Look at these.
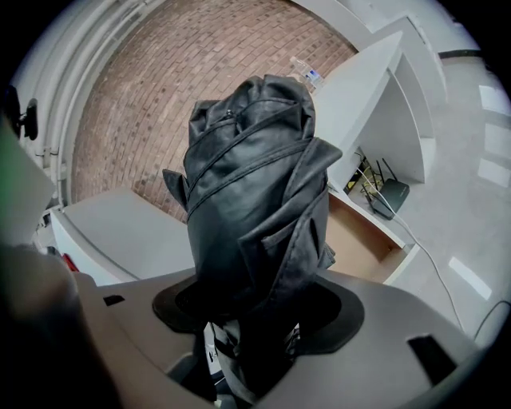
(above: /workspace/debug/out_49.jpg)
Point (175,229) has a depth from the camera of 67 cm.
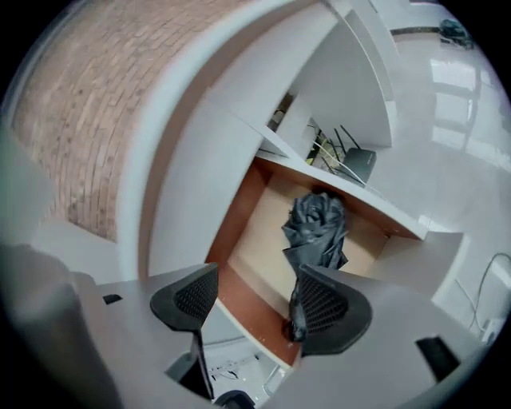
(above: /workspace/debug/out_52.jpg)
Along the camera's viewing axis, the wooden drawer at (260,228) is 29 cm out.
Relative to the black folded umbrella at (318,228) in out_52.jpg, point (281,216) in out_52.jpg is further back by 11 cm.
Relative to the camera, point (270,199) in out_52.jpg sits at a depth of 29 cm.
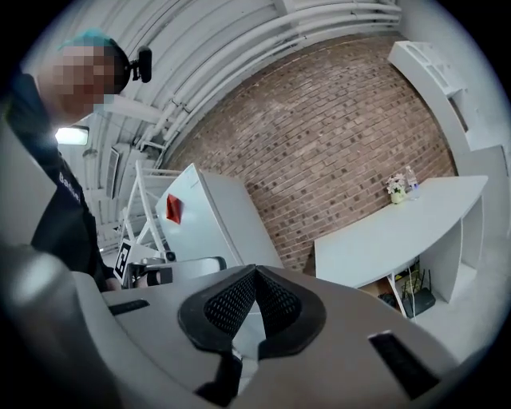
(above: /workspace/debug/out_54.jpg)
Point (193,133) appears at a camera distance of 129 cm.
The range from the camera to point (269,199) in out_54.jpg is 104 cm.
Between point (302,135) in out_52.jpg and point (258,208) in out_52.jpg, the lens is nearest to point (258,208) in out_52.jpg.
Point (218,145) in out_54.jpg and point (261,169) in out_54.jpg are 57 cm apart.
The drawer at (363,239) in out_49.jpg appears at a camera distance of 28 cm.
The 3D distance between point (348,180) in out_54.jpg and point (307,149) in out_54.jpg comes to 41 cm.
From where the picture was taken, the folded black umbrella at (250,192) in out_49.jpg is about 6 cm away.
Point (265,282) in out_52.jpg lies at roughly 27 cm from the camera.
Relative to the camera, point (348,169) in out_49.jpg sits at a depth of 74 cm.
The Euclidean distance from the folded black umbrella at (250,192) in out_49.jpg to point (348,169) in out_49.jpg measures 99 cm.
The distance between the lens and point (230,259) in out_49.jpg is 6 cm.
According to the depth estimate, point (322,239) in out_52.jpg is 15 cm from the camera.
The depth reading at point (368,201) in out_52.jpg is 12 cm.
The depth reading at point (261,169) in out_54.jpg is 104 cm.
